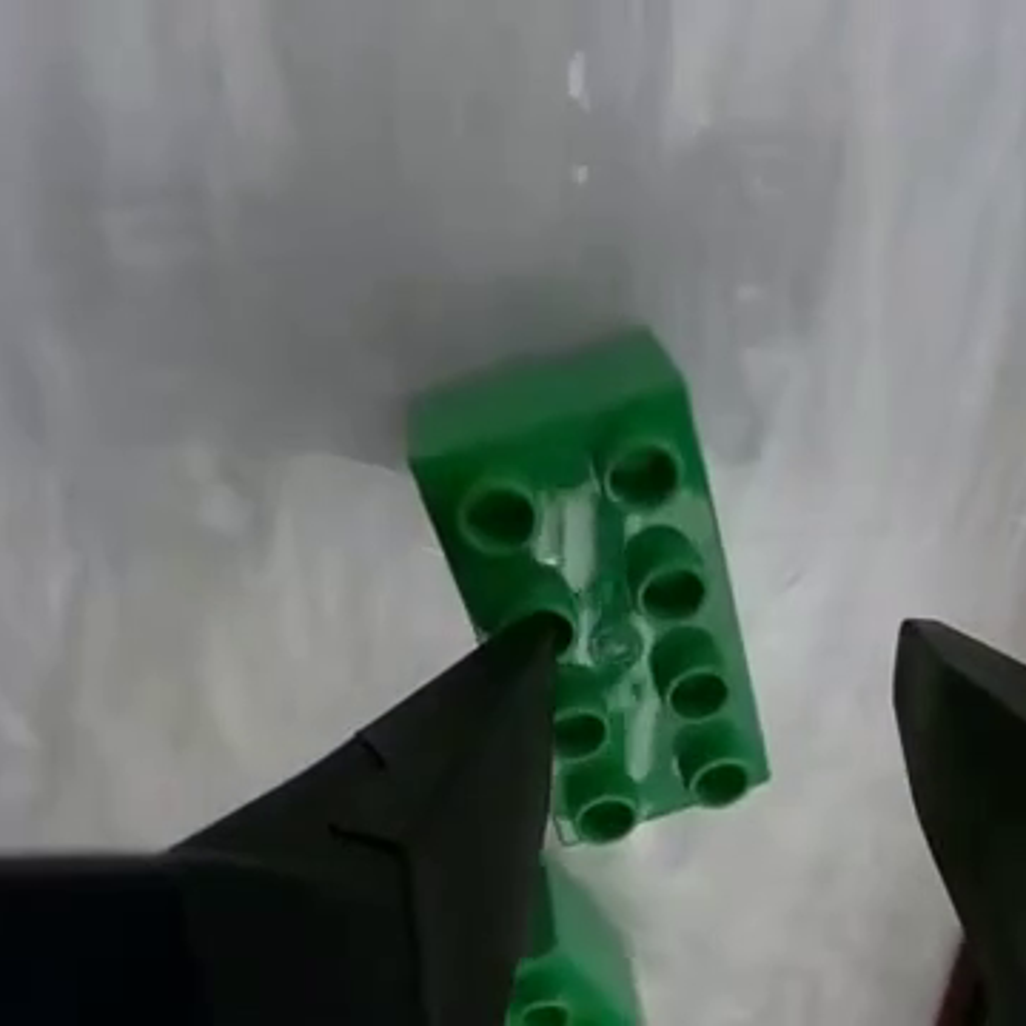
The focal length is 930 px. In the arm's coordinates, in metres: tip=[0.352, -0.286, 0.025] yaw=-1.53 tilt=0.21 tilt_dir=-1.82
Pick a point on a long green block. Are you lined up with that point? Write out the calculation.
Long green block: at (565, 542)
Where the gripper would land: (702, 654)
Error right in the image ≈ -0.015 m
Error up in the image ≈ 0.015 m
Image right, in the arm's axes = (cos(yaw), sin(yaw)) = (cos(-1.53), sin(-1.53)) = (0.041, -0.999)
Image up, in the arm's axes = (-sin(yaw), cos(yaw)) = (0.999, 0.041)
Move = error right * image right + error up * image up = -0.015 * (0.041, -0.999) + 0.015 * (0.999, 0.041) = (0.014, 0.016) m
Target = tip + move = (0.352, -0.286) + (0.014, 0.016) = (0.366, -0.270) m
Distance to move = sqrt(0.014^2 + 0.016^2) = 0.021 m
Lined up (within 0.02 m)? 0.021 >= 0.02, so no
